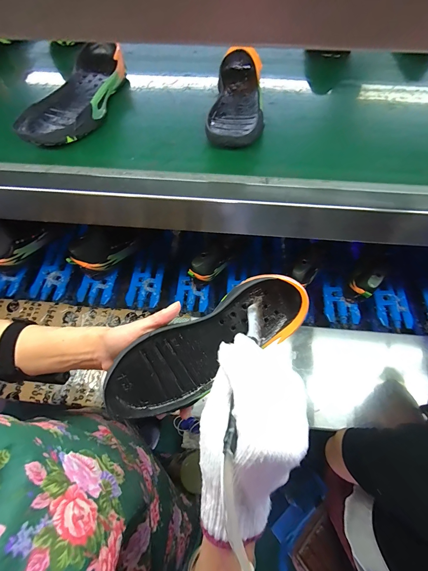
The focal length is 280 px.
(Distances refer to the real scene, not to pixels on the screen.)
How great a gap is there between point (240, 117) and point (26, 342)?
1.532 feet

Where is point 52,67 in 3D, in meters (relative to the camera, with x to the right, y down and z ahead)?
(-0.356, -0.480, 0.616)

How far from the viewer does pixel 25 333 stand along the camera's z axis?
1.150ft

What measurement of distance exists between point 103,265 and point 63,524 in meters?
0.640

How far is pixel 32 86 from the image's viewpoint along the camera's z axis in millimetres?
627

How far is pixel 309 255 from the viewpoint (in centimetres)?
71.1

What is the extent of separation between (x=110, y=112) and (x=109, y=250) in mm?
344

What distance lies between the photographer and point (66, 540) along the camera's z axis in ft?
0.636

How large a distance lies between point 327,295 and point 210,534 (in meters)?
0.674

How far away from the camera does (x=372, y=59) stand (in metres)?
0.558

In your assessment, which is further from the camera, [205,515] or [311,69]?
[311,69]

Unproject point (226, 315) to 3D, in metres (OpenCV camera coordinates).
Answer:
(0.014, 0.035, 0.322)

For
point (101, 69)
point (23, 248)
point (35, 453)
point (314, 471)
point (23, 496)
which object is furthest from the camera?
point (314, 471)

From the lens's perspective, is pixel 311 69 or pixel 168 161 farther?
pixel 311 69

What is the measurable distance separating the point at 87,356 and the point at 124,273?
51.7 cm

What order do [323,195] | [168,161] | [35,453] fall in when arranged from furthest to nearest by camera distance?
[168,161] → [323,195] → [35,453]

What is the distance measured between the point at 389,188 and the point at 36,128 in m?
0.568

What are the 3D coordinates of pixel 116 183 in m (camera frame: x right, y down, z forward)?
(-0.151, -0.158, 0.433)

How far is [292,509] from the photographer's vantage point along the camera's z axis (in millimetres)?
909

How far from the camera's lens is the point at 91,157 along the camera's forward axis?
473mm

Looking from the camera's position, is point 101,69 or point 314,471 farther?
point 314,471

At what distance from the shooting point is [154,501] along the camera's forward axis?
1.273ft

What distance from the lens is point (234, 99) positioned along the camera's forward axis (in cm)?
48.6
